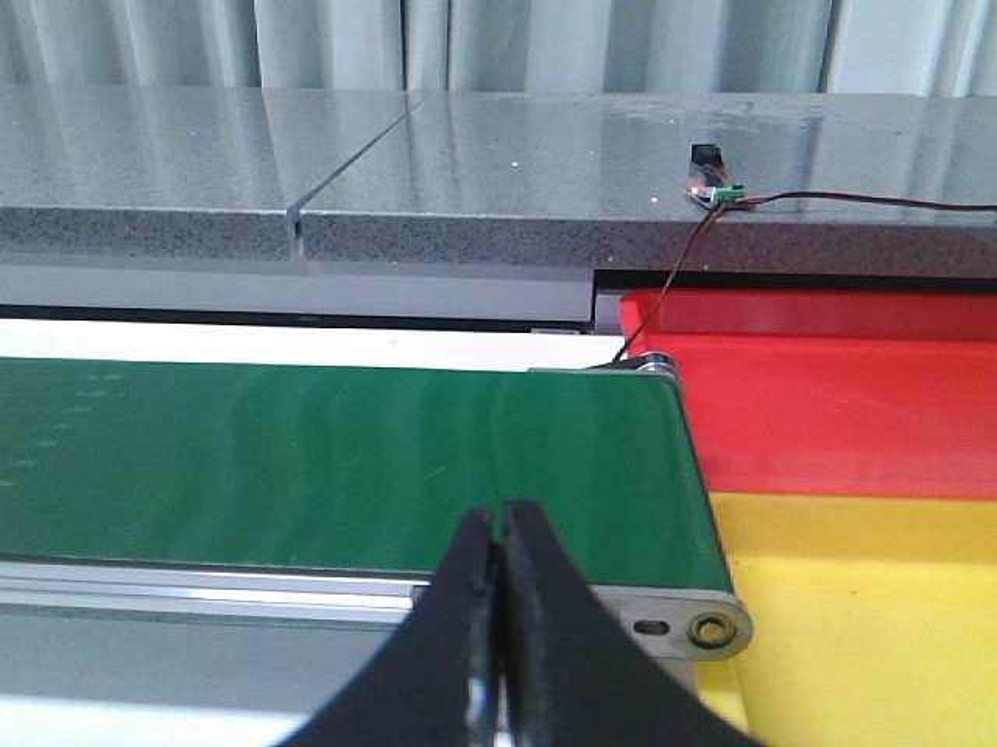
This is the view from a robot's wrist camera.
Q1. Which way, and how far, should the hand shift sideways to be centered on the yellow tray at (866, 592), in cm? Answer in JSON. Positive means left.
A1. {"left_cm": -16.4}

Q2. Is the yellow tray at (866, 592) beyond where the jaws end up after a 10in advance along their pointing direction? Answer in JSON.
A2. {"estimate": false}

